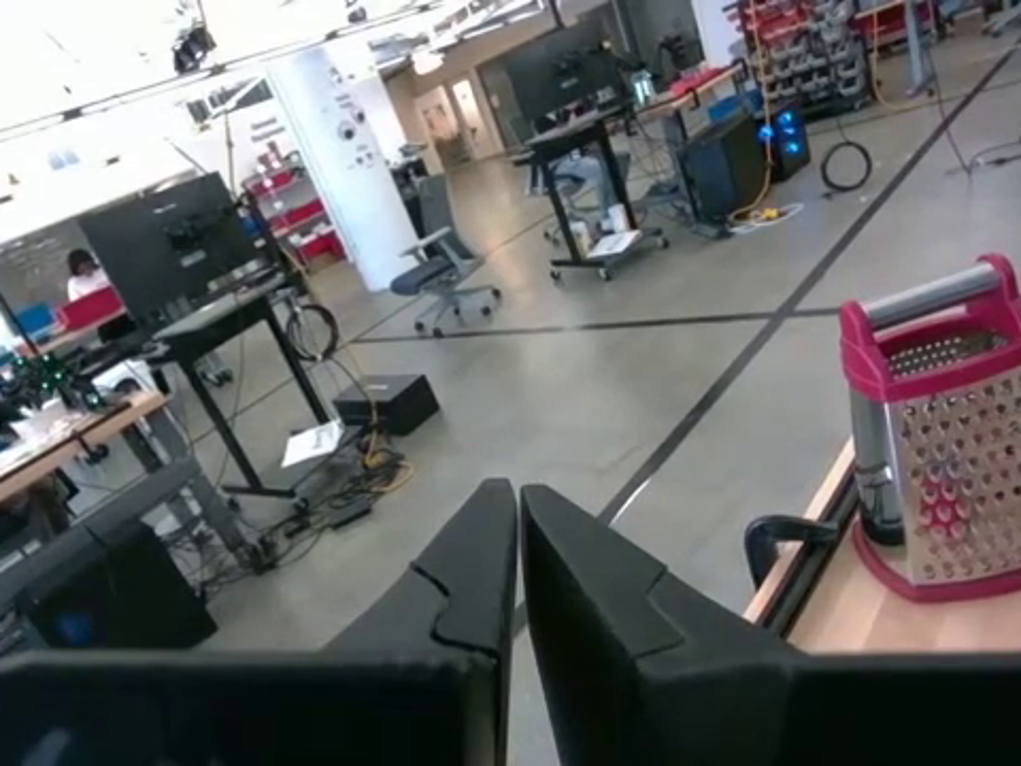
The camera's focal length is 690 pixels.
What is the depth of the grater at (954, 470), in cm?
53.7
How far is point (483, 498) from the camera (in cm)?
9.8
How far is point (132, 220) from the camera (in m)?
2.772
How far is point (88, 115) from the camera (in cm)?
482.8
